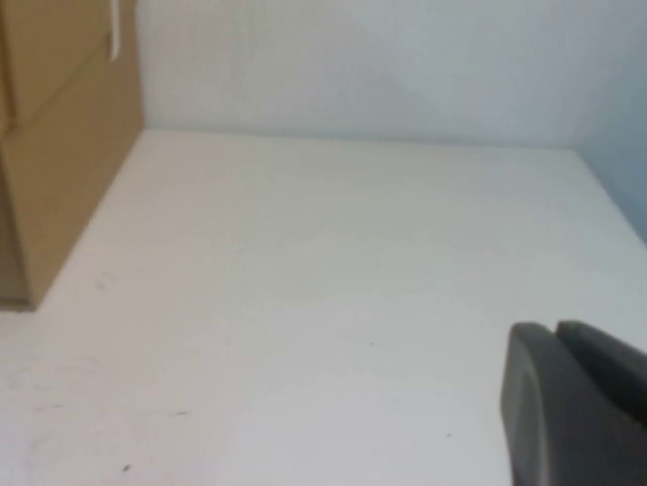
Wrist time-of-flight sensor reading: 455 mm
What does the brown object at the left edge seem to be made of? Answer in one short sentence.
It seems to be made of cardboard.

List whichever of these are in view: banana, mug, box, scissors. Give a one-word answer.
Box

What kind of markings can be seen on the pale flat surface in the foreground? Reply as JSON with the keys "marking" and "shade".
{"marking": "small specks and smudges", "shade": "dark"}

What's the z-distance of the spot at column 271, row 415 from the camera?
about 15.5 in

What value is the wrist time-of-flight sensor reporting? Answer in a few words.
It reads 455 mm

